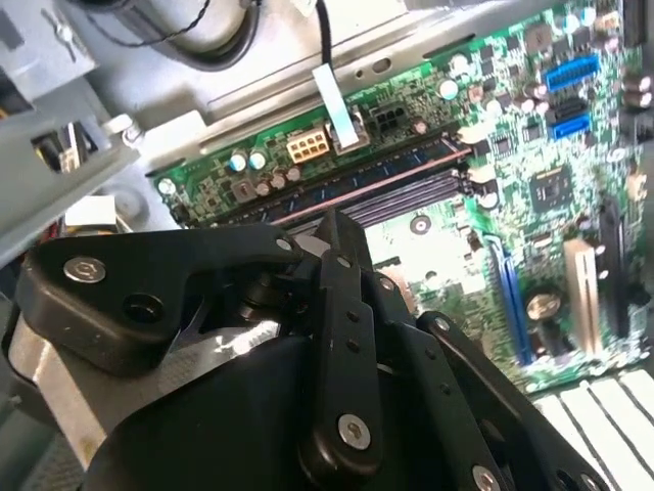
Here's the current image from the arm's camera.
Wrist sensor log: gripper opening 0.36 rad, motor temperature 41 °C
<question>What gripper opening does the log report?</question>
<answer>The log reports a gripper opening of 0.36 rad.</answer>
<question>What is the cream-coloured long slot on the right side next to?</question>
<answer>It sits between a blue slot on its left and a black slot on its right.</answer>
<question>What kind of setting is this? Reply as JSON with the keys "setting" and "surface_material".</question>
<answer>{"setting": "inside of an open computer case", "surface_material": "metal"}</answer>
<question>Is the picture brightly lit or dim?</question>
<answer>It is brightly lit, with some areas on the right looking washed out.</answer>
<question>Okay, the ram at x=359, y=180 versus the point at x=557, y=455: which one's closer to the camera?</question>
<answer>the point at x=557, y=455</answer>
